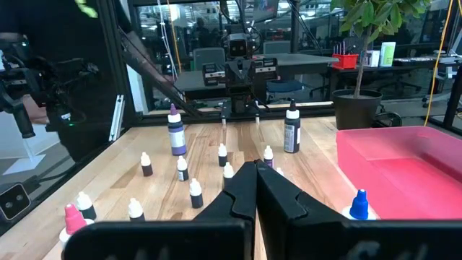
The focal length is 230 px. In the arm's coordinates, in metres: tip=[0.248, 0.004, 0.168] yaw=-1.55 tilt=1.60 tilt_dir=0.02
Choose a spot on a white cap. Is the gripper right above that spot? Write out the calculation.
White cap: at (135, 209)
Going straight down, the gripper lands: below the picture
Offset right in the picture ≈ -0.159 m
Offset up in the picture ≈ 0.174 m
Picture right, in the arm's axes = (cos(yaw), sin(yaw)) = (cos(-1.55), sin(-1.55)) = (0.021, -1.000)
Picture up, in the arm's axes = (-sin(yaw), cos(yaw)) = (1.000, 0.021)
Move = offset right × picture right + offset up × picture up = -0.159 × (0.021, -1.000) + 0.174 × (1.000, 0.021) = (0.171, 0.163) m
Target = tip + move = (0.248, 0.004) + (0.171, 0.163) = (0.419, 0.167) m
Distance to move = √(0.171² + 0.163²) = 0.236 m
Lined up (within 0.02 m)? 0.236 ≥ 0.02, so no
